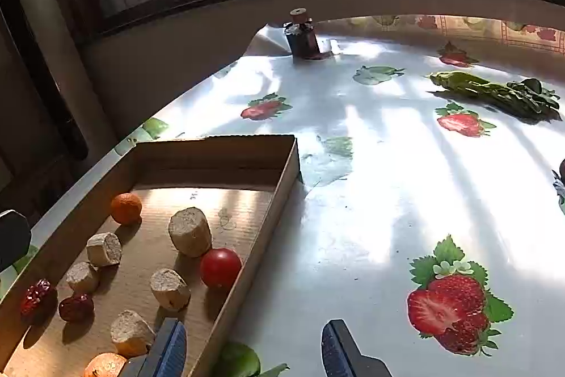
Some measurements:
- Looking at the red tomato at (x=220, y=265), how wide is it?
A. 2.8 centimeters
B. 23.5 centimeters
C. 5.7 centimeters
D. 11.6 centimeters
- A. 2.8 centimeters
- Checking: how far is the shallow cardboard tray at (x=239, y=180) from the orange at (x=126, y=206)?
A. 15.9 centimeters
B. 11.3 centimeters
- B. 11.3 centimeters
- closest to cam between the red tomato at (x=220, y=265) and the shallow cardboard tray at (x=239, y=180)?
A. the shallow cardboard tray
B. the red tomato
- B. the red tomato
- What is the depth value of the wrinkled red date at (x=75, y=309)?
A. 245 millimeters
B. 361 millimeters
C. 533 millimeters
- A. 245 millimeters
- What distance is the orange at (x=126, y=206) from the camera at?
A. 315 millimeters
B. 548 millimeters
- A. 315 millimeters
